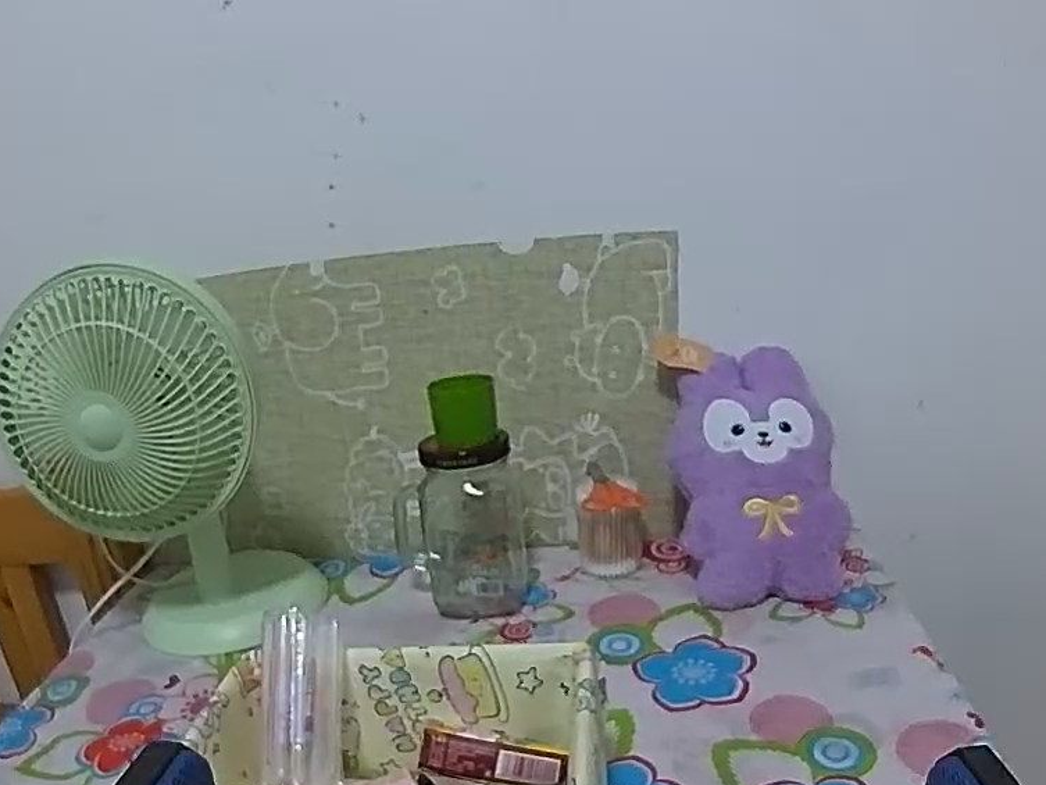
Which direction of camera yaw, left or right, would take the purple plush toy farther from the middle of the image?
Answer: Left
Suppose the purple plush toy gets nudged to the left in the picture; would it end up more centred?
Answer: Yes
